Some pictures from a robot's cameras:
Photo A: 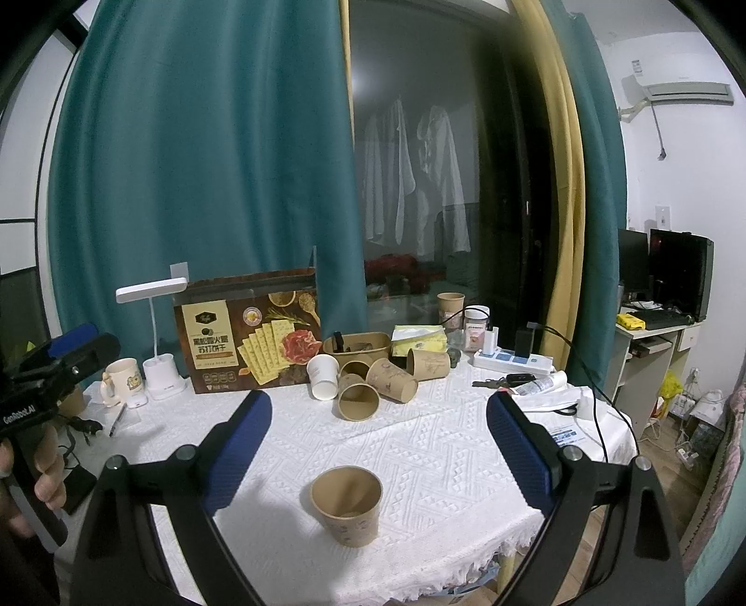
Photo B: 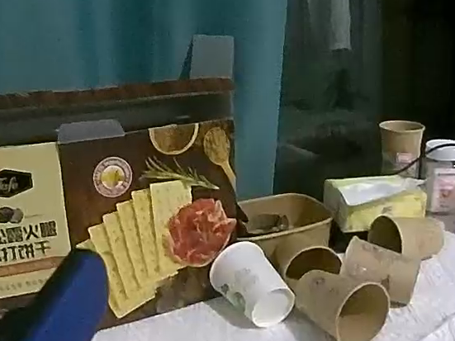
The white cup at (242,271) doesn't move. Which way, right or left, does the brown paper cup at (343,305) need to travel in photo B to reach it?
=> Left.
